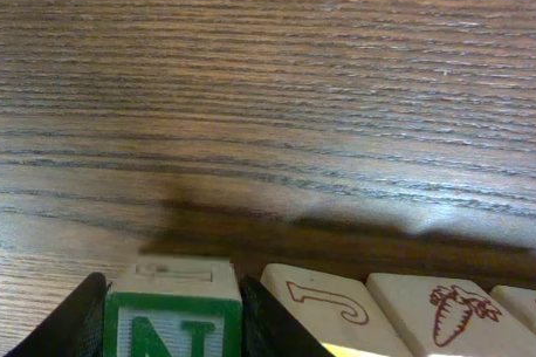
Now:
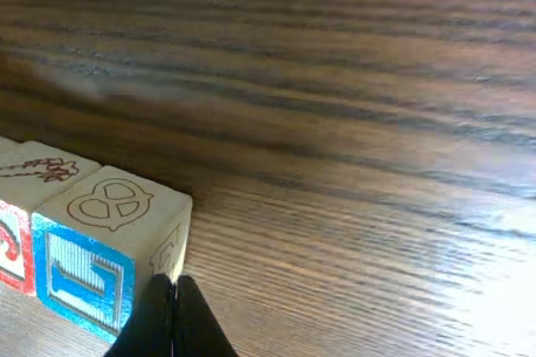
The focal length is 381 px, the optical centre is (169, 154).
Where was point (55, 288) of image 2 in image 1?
out of view
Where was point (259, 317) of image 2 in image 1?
out of view
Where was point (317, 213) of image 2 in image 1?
out of view
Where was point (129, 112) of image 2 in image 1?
[385, 228]
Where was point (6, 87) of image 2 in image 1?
[217, 207]
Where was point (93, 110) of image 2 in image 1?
[340, 227]
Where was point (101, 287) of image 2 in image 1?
out of view
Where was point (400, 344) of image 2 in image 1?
out of view
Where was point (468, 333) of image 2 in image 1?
out of view
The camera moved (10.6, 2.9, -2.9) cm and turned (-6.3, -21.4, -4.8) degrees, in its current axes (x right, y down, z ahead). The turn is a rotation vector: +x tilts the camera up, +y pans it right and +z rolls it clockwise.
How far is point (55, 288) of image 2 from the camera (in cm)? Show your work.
In image 1: out of view, so can't triangulate
Depth ≈ 9.8 cm
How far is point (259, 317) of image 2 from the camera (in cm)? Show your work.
In image 1: out of view, so can't triangulate
Depth ≈ 11.3 cm
